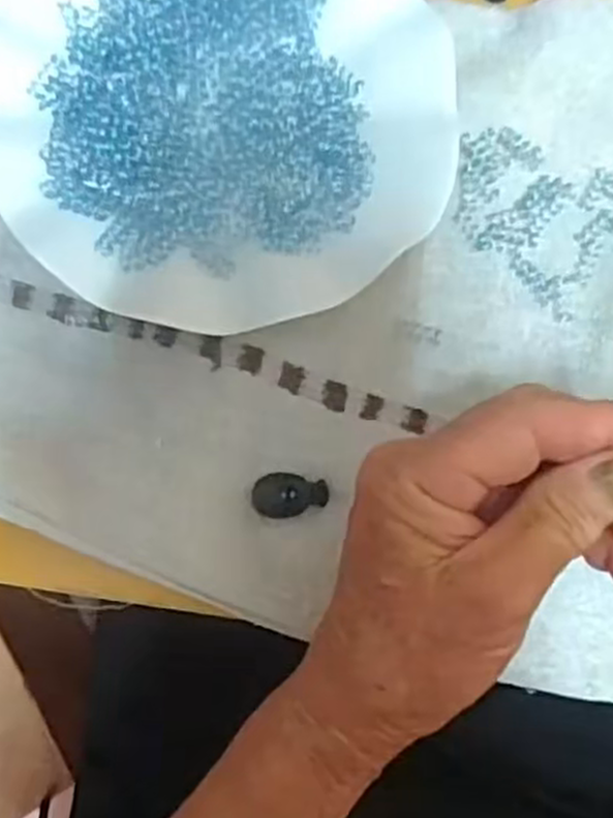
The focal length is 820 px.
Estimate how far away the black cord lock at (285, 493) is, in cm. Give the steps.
Opposite edges: (250, 496), (329, 496)
Real size ≈ 3.0 cm
Apparent size = 329 - 250 = 79 px
Distance = focal length * real size / apparent size = 820 * 3.0 / 79 = 31.1 cm
